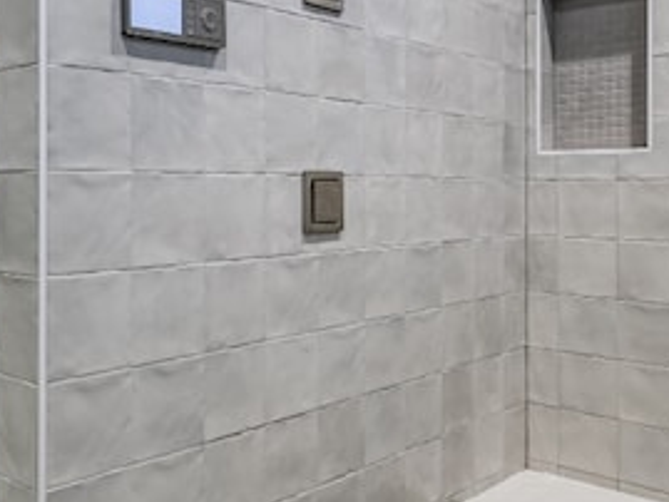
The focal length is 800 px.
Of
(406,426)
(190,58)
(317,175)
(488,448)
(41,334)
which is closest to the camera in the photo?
(41,334)

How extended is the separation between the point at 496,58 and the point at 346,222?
0.77 meters

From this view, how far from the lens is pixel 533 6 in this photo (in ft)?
7.30

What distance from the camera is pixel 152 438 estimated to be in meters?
1.25

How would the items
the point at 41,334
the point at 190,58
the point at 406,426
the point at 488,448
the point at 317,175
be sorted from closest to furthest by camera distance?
1. the point at 41,334
2. the point at 190,58
3. the point at 317,175
4. the point at 406,426
5. the point at 488,448

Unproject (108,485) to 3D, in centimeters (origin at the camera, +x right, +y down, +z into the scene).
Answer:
(-34, 35, 118)

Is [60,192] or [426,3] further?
[426,3]

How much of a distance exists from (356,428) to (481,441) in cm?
55

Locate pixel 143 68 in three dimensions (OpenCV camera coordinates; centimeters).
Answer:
(-29, -28, 118)

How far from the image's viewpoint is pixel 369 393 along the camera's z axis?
1.72 meters

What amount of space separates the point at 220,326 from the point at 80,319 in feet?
0.94

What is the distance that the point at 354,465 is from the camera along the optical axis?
5.53 feet

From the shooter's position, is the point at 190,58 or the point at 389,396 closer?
the point at 190,58

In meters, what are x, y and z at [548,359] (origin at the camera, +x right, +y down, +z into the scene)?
(0.57, 0.29, 2.28)

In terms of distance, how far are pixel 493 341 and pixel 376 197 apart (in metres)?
0.66

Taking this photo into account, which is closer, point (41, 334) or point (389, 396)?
point (41, 334)

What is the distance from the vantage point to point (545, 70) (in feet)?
7.45

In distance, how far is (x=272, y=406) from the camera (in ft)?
4.84

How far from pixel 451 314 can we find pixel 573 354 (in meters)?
0.46

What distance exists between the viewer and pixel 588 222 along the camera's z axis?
2.19m

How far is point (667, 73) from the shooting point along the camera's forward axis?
2.05 metres

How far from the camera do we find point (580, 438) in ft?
7.36

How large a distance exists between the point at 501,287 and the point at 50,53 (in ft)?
4.73
